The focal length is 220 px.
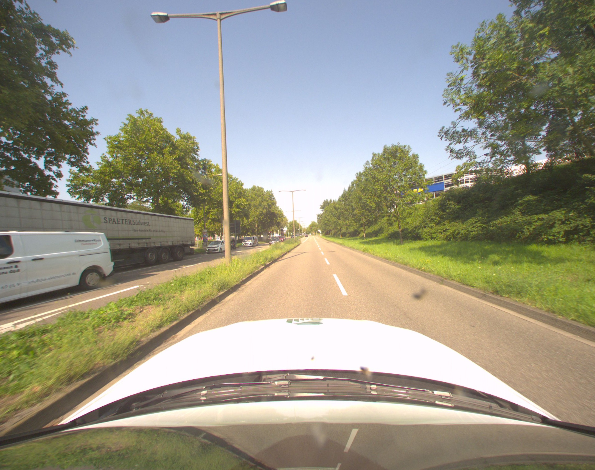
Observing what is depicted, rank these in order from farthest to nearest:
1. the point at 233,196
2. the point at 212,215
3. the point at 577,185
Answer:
the point at 212,215 > the point at 233,196 > the point at 577,185

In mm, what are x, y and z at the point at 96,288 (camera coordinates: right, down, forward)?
(-6959, 1831, 7558)

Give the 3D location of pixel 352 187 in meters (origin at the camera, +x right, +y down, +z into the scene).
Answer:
(8.03, -7.22, 35.26)

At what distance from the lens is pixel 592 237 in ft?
28.2

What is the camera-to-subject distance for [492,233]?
13705mm

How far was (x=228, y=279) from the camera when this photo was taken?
614 centimetres

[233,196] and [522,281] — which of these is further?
[233,196]

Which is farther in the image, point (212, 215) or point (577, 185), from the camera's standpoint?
point (212, 215)

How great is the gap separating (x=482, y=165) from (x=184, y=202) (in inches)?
988

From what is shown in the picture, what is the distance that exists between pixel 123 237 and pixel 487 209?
2440 cm

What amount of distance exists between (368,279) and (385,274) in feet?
3.94

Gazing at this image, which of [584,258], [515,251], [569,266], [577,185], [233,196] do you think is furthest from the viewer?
[233,196]

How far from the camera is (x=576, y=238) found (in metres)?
9.19

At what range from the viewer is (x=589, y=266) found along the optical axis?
628cm

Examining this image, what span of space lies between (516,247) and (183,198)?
27359mm

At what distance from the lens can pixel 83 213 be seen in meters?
10.2

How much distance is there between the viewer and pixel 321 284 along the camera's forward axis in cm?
685

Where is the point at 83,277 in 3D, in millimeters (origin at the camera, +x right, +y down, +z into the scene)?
(-6976, 1370, 7121)

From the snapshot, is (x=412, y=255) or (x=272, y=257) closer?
(x=412, y=255)

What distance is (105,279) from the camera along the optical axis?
7.80m

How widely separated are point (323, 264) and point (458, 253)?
261 inches

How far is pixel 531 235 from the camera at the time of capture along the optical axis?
35.0ft

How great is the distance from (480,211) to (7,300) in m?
22.0
